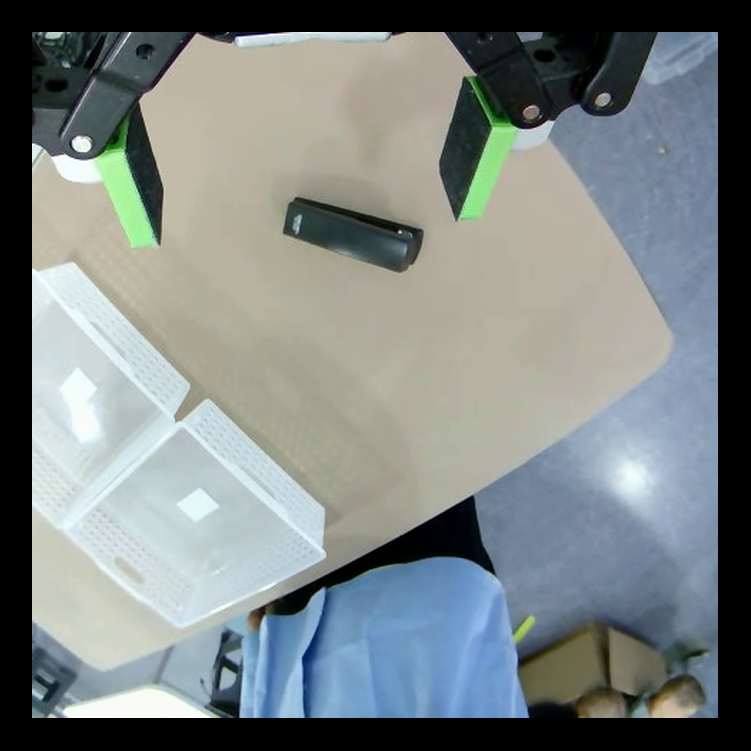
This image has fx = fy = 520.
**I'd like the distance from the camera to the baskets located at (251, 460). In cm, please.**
54.4 cm

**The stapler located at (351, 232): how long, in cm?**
11.6 cm

